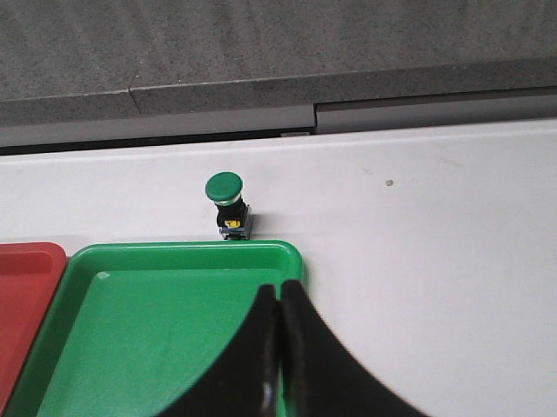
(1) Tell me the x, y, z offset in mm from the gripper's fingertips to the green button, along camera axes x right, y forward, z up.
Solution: -56, 310, 43
